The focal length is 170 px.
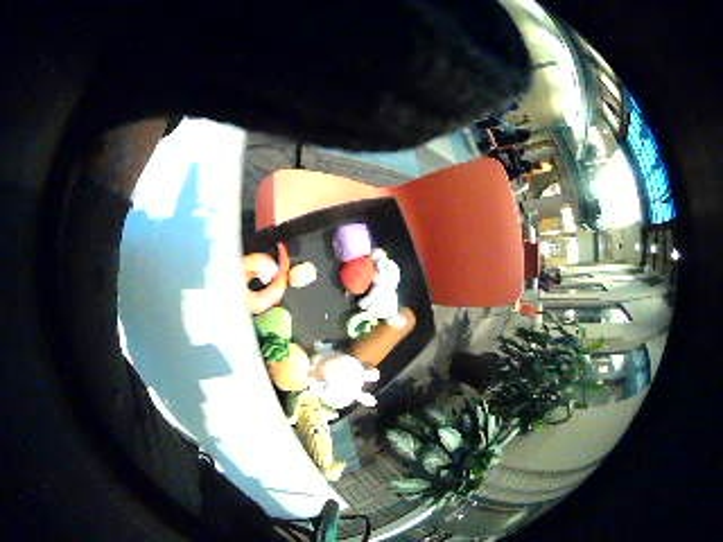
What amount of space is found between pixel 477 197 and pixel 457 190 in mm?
50

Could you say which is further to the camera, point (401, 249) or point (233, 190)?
point (401, 249)

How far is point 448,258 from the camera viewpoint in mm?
408

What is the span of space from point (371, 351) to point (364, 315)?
0.084 meters

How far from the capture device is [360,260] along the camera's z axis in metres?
0.364

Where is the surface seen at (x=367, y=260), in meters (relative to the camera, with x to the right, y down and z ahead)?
(0.001, -0.001, 0.371)

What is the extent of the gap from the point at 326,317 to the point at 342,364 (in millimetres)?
116

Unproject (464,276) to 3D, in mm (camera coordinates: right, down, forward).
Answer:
(243, 39, 390)

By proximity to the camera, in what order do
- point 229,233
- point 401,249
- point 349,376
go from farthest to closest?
point 401,249 > point 349,376 > point 229,233

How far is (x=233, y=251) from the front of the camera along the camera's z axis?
7.7cm

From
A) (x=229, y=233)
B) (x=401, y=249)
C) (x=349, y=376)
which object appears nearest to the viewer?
(x=229, y=233)

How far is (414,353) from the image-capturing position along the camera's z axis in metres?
0.385

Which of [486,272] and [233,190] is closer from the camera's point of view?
[233,190]

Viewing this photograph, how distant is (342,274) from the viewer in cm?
36.6

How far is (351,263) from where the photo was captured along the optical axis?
36.3 centimetres

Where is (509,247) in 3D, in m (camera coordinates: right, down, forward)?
(0.308, -0.030, 0.300)

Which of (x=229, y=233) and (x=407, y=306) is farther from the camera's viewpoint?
(x=407, y=306)

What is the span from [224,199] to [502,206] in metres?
0.433

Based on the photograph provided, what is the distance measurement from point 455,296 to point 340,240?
0.329m

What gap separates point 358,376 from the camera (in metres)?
0.292

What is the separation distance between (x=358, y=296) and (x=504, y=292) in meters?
0.356

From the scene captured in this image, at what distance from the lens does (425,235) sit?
0.437 meters

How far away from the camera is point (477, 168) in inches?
11.92
